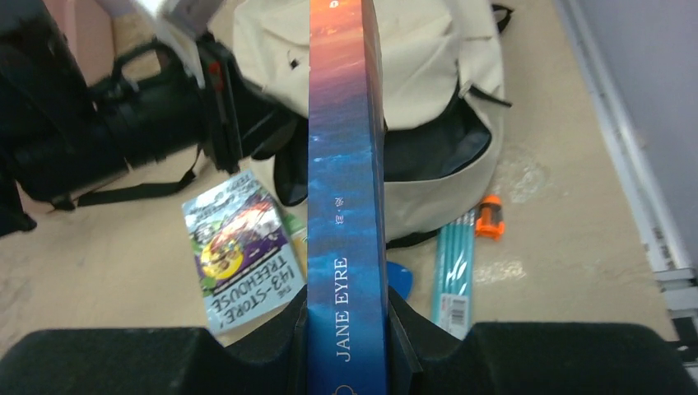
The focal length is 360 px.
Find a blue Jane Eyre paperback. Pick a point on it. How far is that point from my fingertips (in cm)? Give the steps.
Where the fingertips would meet: pixel (349, 290), depth ≈ 14.6 cm
Blue Jane Eyre paperback: pixel (346, 164), depth ≈ 12.0 cm
Ahead = object depth - fingertip depth = 12.0 - 14.6 = -2.6 cm
Right of the fingertips ≈ -0.1 cm
Down from the fingertips ≈ -4.8 cm
Straight-line distance = √(ahead² + right² + down²) = √((-2.6)² + (-0.1)² + (-4.8)²) = 5.5 cm
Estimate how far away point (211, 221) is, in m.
0.497
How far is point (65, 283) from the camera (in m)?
0.559
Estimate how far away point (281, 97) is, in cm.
32.2
